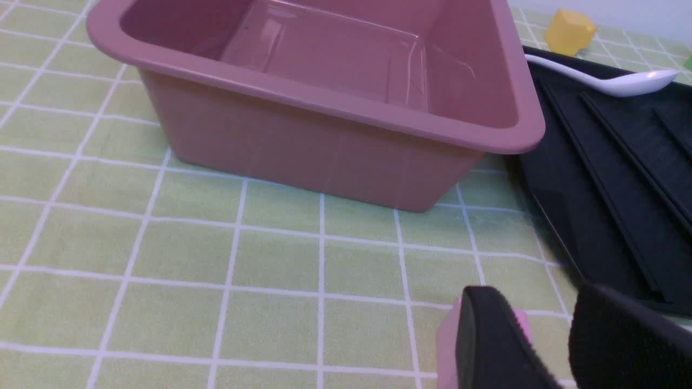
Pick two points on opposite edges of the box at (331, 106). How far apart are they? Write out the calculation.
Actual size ≈ 20.2 cm
Endpoints: (153, 106), (539, 106)
Apparent size = 539 − 153 = 386 px
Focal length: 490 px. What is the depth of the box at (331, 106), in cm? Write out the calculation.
Distance from the camera = focal length × actual size ÷ apparent size = 490 × 20.2 ÷ 386 = 25.6 cm
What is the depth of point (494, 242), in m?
0.307
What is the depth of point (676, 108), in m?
0.495
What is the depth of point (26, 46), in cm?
34.0
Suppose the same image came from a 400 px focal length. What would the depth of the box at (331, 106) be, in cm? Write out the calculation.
Distance from the camera = focal length × actual size ÷ apparent size = 400 × 20.2 ÷ 386 = 20.9 cm
